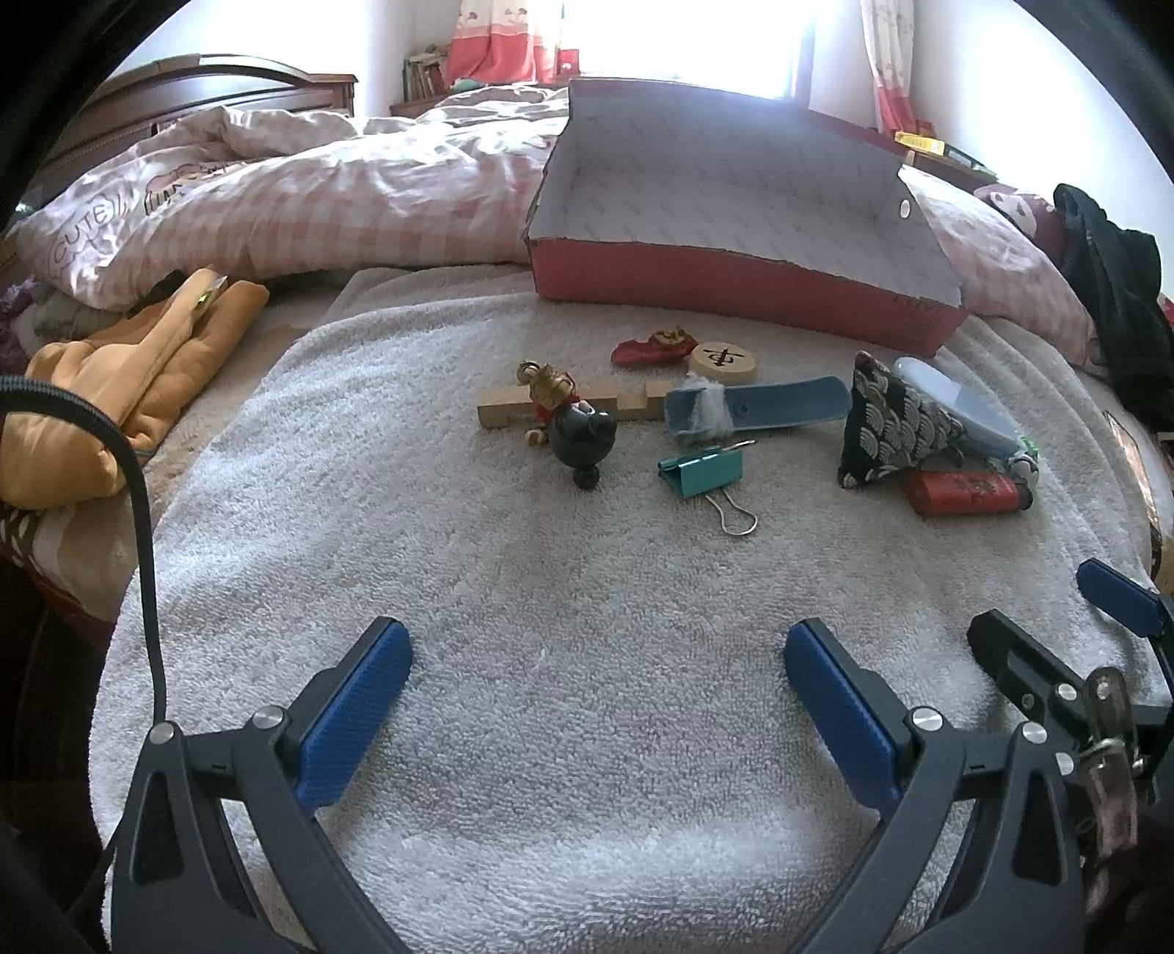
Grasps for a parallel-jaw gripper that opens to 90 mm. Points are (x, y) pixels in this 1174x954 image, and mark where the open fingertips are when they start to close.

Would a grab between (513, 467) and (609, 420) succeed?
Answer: Yes

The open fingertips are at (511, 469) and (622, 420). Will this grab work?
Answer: Yes

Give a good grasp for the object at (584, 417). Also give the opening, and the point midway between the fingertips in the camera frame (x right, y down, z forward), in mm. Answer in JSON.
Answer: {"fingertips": [[511, 402], [628, 490]], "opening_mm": 63, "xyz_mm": [-12, -18, 155]}

